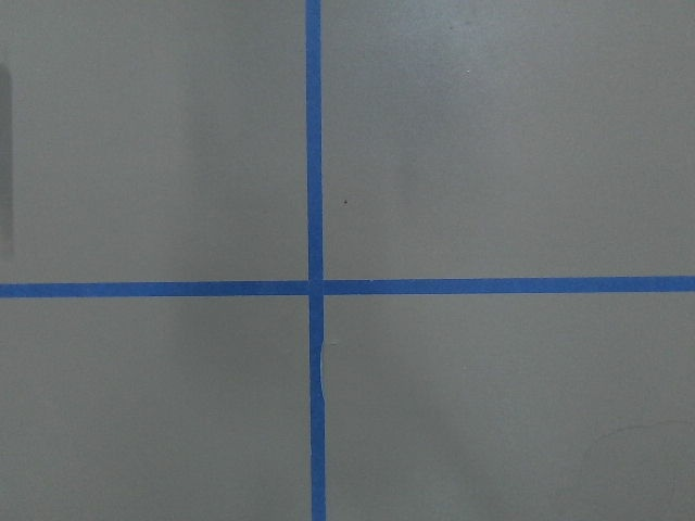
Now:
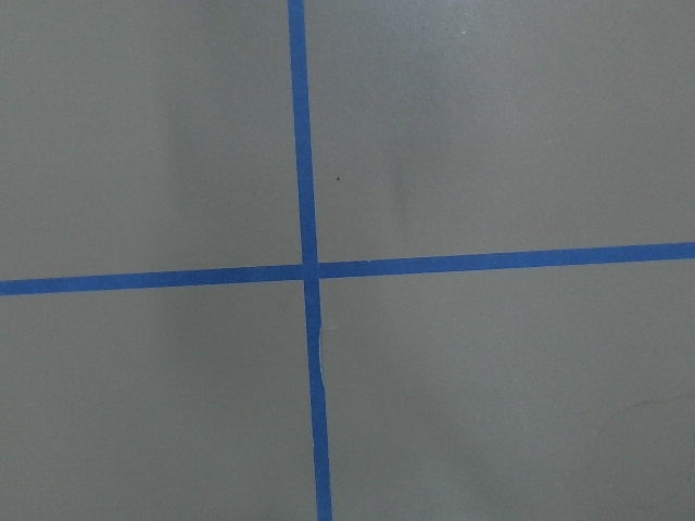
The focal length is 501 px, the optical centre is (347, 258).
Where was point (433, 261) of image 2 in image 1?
[432, 283]
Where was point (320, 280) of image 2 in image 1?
[325, 296]
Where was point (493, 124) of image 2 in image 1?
[494, 157]
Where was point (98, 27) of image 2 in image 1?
[128, 51]
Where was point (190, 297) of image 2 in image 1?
[201, 307]
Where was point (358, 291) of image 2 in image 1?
[360, 308]
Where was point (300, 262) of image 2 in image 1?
[306, 278]
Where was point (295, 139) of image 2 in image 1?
[307, 163]
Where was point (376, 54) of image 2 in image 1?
[386, 88]
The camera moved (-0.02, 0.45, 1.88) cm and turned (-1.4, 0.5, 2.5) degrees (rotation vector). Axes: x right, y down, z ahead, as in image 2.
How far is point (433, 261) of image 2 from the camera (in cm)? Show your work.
Match in image 1: (432, 283)
Lens distortion: small
With the camera's turn undone = (432, 283) rotated by (1.4, -0.5, -2.5) degrees = (428, 267)
Disparity in y = 267 - 261 = 6 px, too small to triangulate
Estimated depth ≈ 31.7 cm
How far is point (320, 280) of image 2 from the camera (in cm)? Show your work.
Match in image 1: (325, 296)
Lens distortion: small
With the camera's turn undone = (325, 296) rotated by (1.4, -0.5, -2.5) degrees = (322, 285)
Disparity in y = 285 - 280 = 5 px, too small to triangulate
Estimated depth ≈ 32.3 cm
